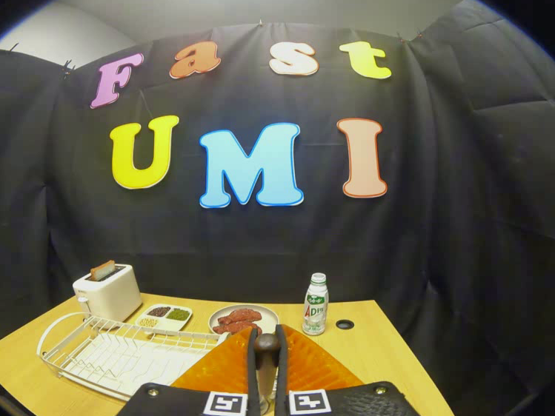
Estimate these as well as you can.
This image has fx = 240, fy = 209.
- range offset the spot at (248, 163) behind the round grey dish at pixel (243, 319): 0.144 m
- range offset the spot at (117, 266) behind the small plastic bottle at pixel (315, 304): 0.130 m
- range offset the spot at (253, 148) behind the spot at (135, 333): 0.252 m
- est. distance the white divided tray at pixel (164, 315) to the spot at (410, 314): 0.925 m
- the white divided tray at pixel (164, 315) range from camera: 0.607 m
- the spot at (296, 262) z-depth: 0.761 m
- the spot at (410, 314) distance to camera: 0.796 m
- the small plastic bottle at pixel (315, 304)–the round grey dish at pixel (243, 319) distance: 0.224 m
